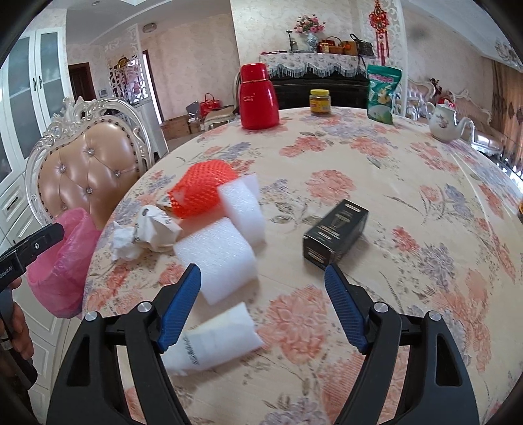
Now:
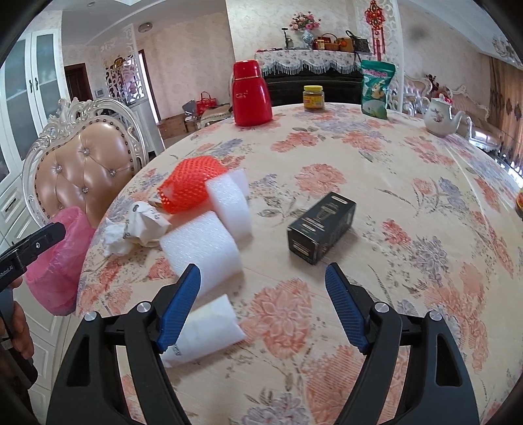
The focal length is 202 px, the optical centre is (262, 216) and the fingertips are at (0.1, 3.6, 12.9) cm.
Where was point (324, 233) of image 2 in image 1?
[339, 240]
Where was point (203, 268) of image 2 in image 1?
[220, 276]
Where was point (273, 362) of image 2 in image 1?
[290, 368]
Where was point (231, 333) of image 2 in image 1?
[248, 341]
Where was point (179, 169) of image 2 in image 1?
[191, 173]
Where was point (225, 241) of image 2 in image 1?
[242, 249]
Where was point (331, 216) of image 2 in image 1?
[346, 224]
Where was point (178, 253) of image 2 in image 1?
[194, 260]
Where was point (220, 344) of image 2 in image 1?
[237, 351]
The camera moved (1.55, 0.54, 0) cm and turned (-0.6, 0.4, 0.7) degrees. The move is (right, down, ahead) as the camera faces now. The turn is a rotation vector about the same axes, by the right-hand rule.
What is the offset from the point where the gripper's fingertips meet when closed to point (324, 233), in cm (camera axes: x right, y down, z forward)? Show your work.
Match in image 1: (339, 240)
Lens distortion: too large to triangulate
Depth ≈ 19.3 cm
Right of the camera ≈ 6.1 cm
Down from the camera ≈ 1.7 cm
From the fingertips = (right, down, depth) - fingertips = (6.1, 1.7, 19.3) - (0.1, 3.6, 12.9) = (6.0, -1.9, 6.4) cm
Between the fingers? no
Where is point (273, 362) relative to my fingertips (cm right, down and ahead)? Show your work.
Match in image 1: (290, 368)
Lens distortion: too large to triangulate
Depth ≈ 13.8 cm
Right of the camera ≈ 0.9 cm
Down from the camera ≈ 12.4 cm
From the fingertips = (right, down, depth) - fingertips = (0.9, 12.4, 13.8) - (0.1, 3.6, 12.9) = (0.8, 8.8, 0.9) cm
Between the fingers? no
